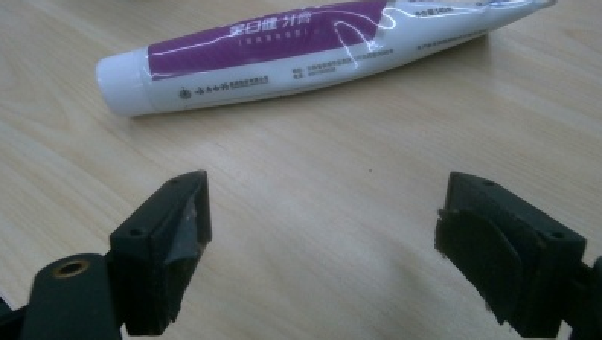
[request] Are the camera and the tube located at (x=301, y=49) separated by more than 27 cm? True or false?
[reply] False
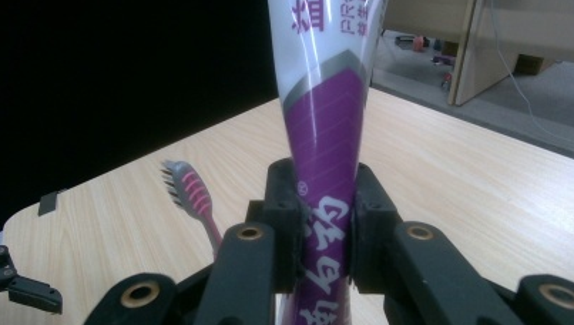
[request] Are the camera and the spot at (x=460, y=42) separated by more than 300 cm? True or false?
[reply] False
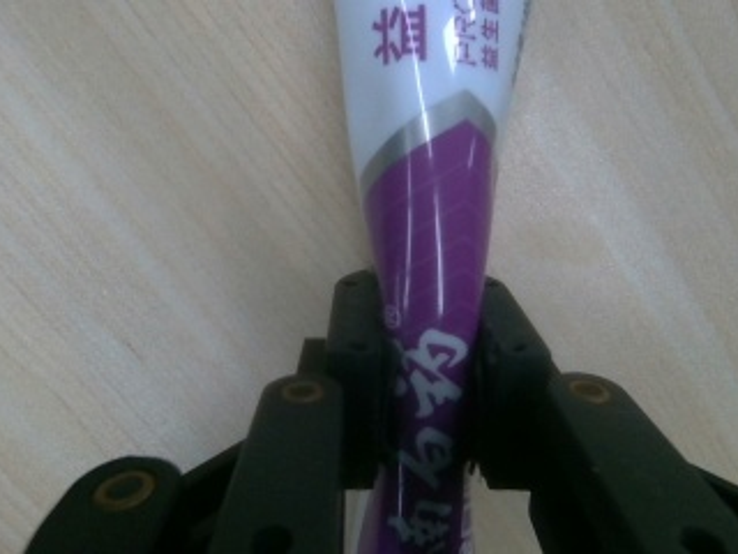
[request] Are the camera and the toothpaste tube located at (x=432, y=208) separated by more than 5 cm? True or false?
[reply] True
